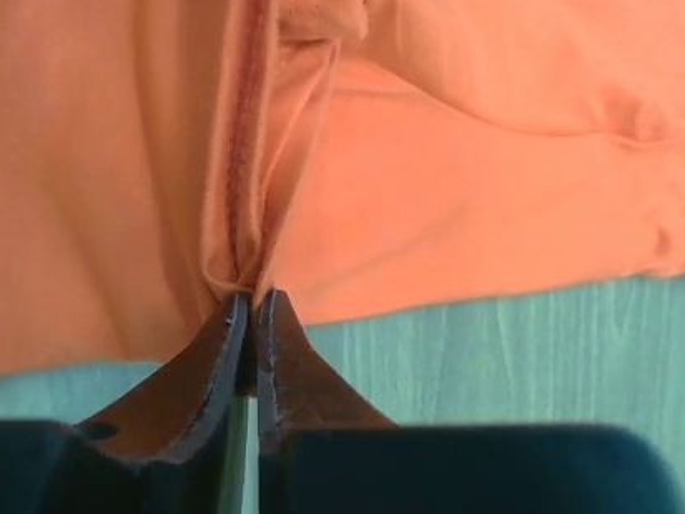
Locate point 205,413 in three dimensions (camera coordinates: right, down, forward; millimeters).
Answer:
(-17, 19, 81)

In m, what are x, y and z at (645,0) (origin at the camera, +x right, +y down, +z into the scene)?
(0.124, -0.106, 0.276)

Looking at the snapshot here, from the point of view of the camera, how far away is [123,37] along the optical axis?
15.7 cm

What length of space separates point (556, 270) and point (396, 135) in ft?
0.34

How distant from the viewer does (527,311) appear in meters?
0.28

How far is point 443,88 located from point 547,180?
0.229 feet

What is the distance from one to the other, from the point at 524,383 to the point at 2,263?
0.706ft

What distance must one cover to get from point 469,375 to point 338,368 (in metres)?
0.06

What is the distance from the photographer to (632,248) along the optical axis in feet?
0.99

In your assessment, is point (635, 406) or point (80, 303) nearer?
point (80, 303)

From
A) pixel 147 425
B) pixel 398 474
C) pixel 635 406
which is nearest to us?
pixel 398 474

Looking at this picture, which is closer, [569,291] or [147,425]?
[147,425]

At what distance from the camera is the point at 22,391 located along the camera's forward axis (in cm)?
17.0

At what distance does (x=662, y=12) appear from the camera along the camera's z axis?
0.28m

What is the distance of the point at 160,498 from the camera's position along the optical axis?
0.05 metres

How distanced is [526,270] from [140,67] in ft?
0.57

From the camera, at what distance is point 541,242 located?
10.58 inches

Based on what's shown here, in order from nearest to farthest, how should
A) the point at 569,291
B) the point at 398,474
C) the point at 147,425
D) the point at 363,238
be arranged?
the point at 398,474, the point at 147,425, the point at 363,238, the point at 569,291

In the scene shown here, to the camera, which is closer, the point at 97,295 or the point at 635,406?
the point at 97,295

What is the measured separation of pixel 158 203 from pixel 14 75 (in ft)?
0.15

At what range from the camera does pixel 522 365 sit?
11.26 inches

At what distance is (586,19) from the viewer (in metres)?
0.26

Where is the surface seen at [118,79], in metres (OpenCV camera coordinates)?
(-0.056, -0.045, 0.158)
